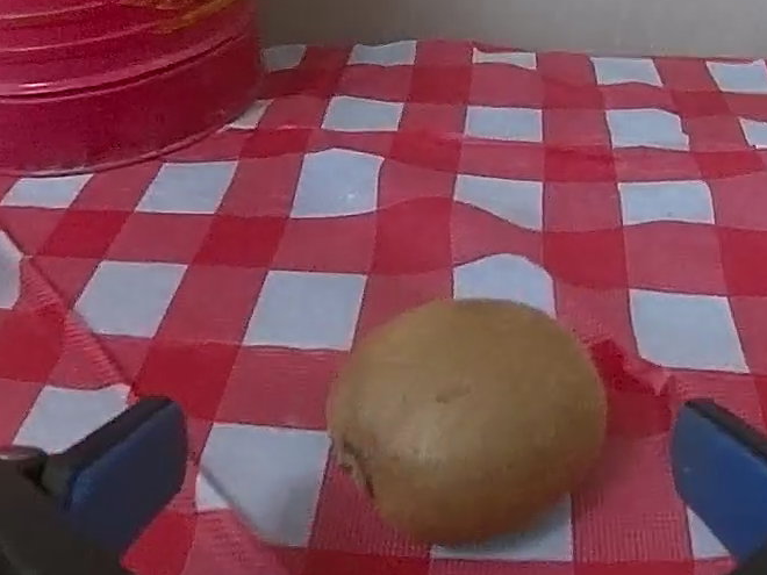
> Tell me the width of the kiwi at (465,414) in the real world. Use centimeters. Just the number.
5.2
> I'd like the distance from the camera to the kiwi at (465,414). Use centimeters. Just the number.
15.8
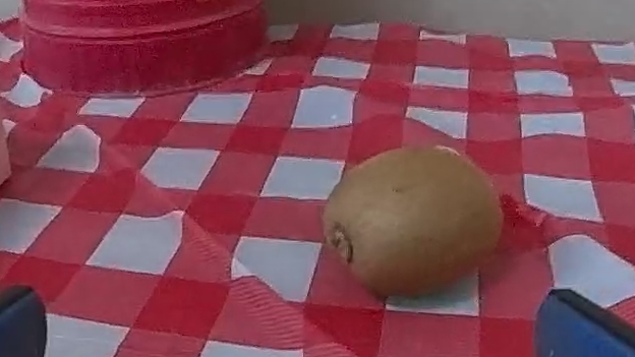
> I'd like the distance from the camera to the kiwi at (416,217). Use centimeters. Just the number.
22.4
